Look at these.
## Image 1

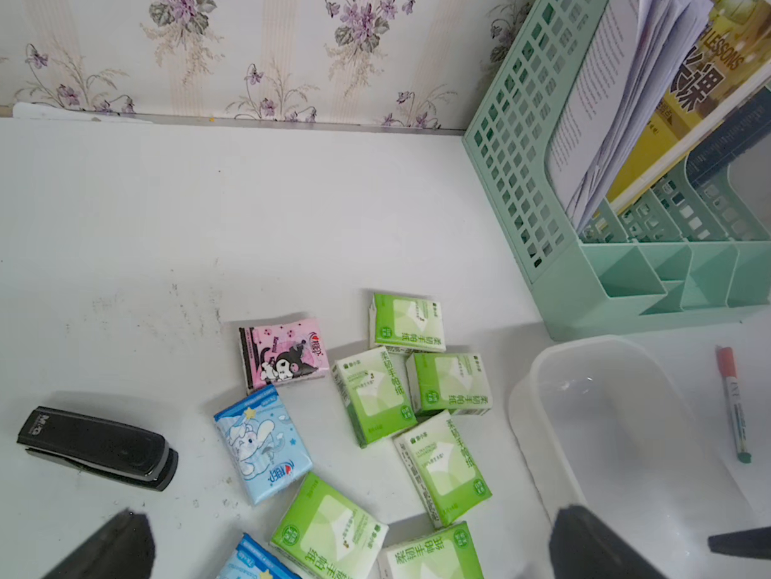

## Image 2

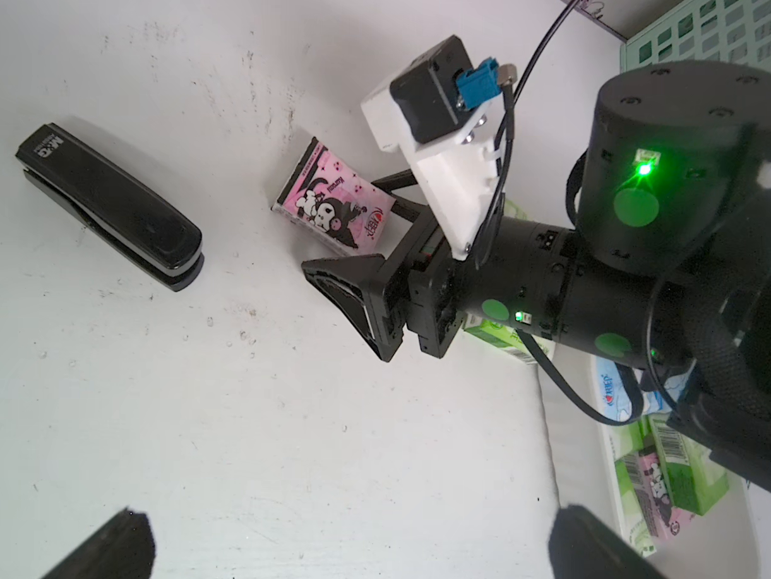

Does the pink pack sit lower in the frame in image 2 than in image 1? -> no
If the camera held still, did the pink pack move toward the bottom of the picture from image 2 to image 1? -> yes
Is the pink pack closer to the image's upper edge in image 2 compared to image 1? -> yes
